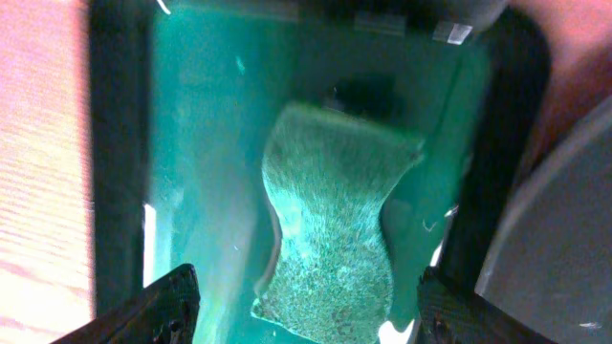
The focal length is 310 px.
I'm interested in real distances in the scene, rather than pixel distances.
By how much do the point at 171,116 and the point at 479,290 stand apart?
0.648 feet

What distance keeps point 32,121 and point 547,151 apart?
29.5 centimetres

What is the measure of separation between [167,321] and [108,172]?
148mm

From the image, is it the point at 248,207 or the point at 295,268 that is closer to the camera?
the point at 295,268

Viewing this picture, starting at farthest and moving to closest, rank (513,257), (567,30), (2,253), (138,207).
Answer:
(2,253)
(138,207)
(513,257)
(567,30)

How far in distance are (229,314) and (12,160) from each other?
176 mm

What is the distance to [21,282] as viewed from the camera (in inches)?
8.98

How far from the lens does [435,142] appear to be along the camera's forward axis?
157mm

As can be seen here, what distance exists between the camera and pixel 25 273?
0.23 meters

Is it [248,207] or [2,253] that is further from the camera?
[2,253]

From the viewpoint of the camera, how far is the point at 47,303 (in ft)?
0.75

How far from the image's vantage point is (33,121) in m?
0.19

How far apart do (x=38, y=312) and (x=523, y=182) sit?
33.7 cm

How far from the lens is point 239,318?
20.2cm

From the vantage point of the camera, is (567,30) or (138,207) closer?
(567,30)

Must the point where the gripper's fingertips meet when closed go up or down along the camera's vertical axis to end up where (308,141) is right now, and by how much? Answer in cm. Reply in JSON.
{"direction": "up", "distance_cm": 4.7}

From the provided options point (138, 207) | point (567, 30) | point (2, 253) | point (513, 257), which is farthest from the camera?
point (2, 253)

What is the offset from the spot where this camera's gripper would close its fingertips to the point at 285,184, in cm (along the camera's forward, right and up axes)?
(5.0, -1.0, 2.8)

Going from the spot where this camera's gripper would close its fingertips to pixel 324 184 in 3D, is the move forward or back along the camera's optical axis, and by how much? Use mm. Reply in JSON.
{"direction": "forward", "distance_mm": 45}

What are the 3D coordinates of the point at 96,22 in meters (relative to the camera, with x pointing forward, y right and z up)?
(0.170, -0.118, 0.083)

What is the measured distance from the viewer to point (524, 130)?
14.9 cm

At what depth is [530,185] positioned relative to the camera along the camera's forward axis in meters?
0.15

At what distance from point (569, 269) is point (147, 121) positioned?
24.4 cm

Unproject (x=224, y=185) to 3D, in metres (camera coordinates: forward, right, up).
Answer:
(0.180, -0.049, -0.008)

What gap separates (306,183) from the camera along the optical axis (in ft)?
0.47

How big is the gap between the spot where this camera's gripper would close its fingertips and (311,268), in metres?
0.06

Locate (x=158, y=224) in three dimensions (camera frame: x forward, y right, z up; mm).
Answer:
(195, -95, -32)
